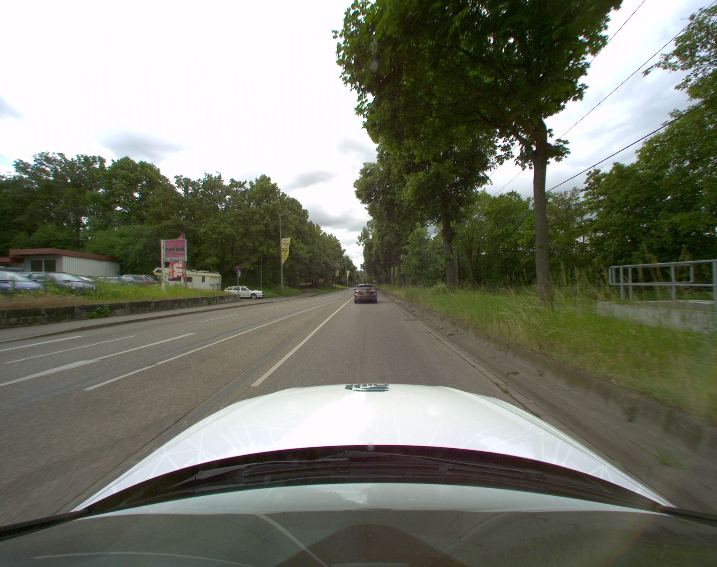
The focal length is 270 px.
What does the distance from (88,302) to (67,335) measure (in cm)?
482

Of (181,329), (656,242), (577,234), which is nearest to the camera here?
(181,329)

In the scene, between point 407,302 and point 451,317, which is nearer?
point 451,317

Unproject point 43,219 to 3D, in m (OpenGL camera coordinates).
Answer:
(-43.79, 8.36, -36.67)

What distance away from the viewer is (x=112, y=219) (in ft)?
119

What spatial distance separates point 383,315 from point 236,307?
477 inches

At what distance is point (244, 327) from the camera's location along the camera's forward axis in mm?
9778

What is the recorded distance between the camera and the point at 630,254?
58.8 ft

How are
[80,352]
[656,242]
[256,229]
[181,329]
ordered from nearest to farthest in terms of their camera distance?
[80,352] < [181,329] < [656,242] < [256,229]

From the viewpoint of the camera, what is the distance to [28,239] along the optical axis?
1293 inches

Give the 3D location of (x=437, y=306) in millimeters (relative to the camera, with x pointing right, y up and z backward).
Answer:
(2812, -939, -10233)

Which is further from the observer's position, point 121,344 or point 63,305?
point 63,305

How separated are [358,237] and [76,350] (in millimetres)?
35165

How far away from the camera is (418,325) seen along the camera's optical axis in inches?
379

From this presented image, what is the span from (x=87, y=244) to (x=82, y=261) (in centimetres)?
520

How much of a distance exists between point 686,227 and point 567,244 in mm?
13991

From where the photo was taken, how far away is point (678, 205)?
15.7m

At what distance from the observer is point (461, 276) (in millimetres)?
51724

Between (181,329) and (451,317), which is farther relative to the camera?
(181,329)

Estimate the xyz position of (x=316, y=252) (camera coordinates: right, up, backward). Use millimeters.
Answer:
(-9082, 5693, -51799)

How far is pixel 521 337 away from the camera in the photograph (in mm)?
4588

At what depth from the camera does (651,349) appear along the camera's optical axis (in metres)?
3.37

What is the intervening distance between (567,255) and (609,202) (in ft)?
18.9
